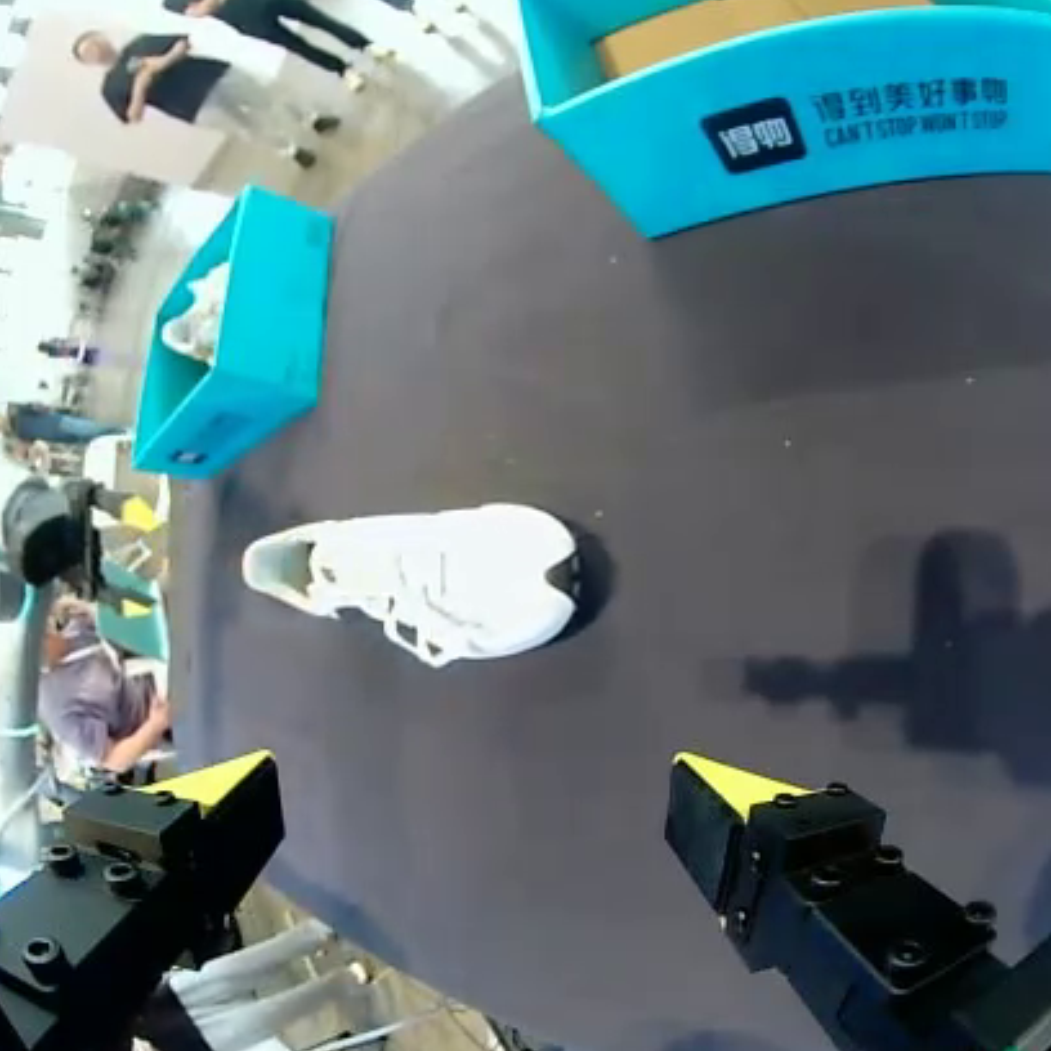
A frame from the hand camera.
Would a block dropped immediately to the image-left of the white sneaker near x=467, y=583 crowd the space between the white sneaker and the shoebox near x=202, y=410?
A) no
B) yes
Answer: B)
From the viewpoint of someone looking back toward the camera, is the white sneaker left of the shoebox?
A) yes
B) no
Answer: A)
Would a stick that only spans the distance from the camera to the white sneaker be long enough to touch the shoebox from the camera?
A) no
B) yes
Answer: A)
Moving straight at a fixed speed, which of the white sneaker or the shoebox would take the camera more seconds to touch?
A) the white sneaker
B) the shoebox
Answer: B)
